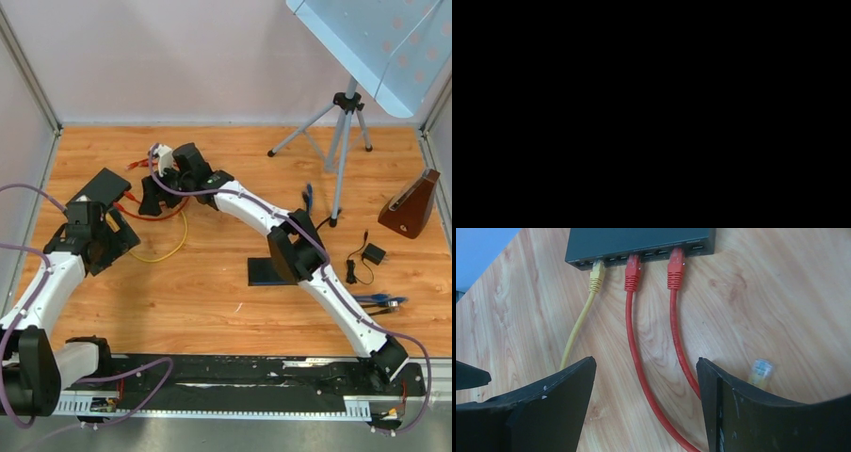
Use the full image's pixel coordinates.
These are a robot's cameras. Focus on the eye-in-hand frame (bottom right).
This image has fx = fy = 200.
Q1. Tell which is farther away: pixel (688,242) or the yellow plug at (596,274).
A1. The yellow plug at (596,274).

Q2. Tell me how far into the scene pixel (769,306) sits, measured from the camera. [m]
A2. 0.15 m.

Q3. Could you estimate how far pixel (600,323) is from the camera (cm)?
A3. 22 cm.

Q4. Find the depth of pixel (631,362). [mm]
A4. 193 mm.

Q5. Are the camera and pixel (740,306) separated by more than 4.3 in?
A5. Yep.

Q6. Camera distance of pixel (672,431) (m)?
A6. 0.16 m.

